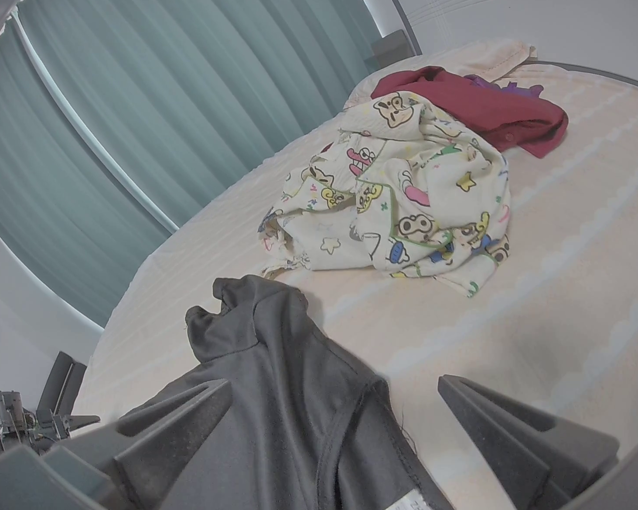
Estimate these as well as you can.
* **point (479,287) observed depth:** 0.151 meters
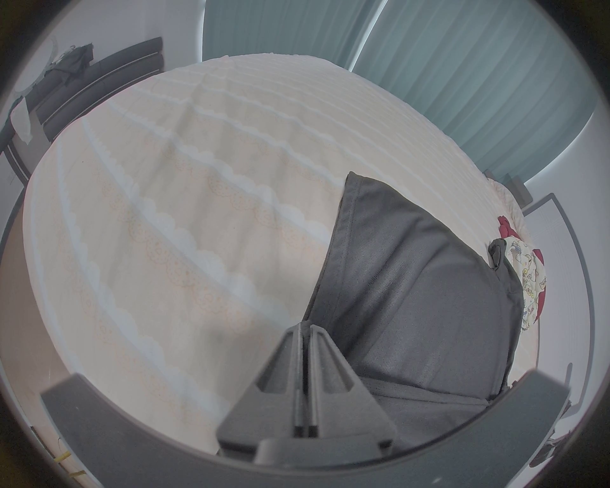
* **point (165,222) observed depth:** 0.112 meters
